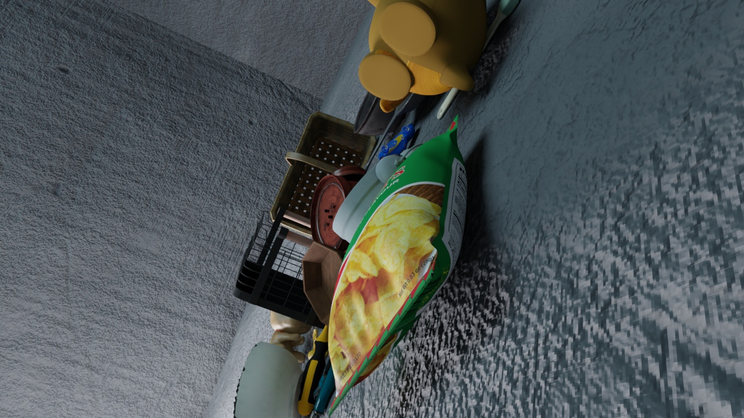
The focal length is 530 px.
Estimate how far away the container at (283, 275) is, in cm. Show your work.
Edge pixels: (283, 206), (283, 315)
Actual size: about 18.9 cm
Size in the image = 315 - 206 = 109 px
Depth = focal length * actual size / size in the image = 530 * 18.9 / 109 = 91.9 cm
